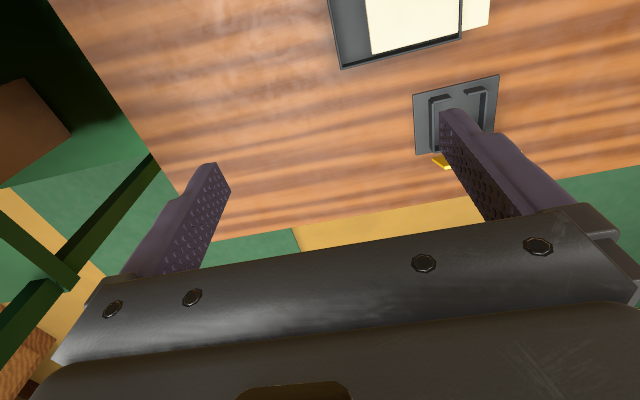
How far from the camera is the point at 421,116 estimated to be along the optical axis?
1.719ft

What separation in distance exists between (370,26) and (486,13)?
16.1cm

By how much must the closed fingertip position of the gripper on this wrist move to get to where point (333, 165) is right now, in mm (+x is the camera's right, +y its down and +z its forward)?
(24, -46, 443)

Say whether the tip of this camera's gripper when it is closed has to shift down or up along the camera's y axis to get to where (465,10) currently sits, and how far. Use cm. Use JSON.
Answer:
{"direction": "up", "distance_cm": 24.0}

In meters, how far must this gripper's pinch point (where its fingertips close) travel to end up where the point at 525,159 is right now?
0.085

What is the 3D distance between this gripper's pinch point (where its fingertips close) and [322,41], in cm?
37.8

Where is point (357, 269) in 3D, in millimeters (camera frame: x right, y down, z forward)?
(8, 14, 61)

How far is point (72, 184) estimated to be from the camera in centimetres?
148.7

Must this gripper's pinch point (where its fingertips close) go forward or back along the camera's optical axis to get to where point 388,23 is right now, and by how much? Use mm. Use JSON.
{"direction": "forward", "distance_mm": 272}

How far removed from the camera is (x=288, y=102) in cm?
51.6

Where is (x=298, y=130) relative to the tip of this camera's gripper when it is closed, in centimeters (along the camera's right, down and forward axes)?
(-4.2, -10.5, 39.7)

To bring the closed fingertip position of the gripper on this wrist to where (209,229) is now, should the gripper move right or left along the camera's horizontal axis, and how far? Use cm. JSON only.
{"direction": "left", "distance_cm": 5.3}

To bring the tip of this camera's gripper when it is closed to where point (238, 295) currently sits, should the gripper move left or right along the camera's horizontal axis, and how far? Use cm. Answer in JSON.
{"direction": "left", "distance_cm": 2.0}

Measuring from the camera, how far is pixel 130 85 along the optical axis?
1.639ft

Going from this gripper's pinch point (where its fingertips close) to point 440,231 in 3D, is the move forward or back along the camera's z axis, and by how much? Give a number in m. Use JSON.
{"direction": "back", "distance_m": 0.087}

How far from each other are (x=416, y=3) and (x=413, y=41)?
1.85 inches

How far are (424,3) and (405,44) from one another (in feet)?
0.176

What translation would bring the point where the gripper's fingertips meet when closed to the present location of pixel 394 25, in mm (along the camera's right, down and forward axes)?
(104, -226, 273)

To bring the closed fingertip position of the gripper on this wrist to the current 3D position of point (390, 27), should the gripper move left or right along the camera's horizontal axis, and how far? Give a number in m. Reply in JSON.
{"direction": "right", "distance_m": 0.098}

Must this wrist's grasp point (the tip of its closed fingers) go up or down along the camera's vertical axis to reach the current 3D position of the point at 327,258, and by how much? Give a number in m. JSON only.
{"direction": "down", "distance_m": 0.036}
